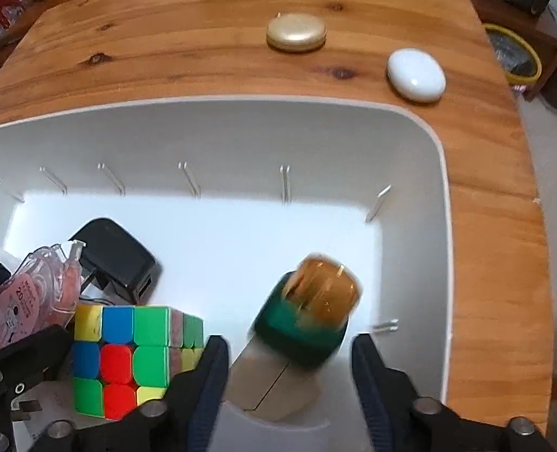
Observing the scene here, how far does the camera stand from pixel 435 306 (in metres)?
0.107

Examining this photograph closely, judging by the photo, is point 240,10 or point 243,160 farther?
point 240,10

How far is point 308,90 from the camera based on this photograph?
0.243 m

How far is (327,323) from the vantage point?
138 mm

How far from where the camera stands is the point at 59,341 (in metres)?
0.111

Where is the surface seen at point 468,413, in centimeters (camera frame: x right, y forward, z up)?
(11.5, 15.3, -11.0)

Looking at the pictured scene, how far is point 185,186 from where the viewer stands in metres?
0.200

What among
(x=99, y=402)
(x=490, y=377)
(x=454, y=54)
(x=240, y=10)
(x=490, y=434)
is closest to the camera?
(x=490, y=434)

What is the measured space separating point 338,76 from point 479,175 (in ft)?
0.439

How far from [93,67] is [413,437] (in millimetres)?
385

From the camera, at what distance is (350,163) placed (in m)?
0.163

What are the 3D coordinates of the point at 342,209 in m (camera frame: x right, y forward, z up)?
(0.039, 0.201, 0.011)

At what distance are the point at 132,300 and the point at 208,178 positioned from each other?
0.272 ft

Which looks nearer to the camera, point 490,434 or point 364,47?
point 490,434

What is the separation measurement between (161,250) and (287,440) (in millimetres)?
135

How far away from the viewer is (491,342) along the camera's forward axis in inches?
6.60

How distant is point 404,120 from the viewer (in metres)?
0.127

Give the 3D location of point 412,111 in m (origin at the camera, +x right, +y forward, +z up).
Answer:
(0.102, 0.232, 0.090)

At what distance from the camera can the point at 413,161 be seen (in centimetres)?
13.7

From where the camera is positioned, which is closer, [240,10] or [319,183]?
[319,183]

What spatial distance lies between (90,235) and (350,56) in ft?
0.799

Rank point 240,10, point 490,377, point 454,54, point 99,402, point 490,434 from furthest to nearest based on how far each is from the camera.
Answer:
point 240,10, point 454,54, point 490,377, point 99,402, point 490,434

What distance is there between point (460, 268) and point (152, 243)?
0.643 feet
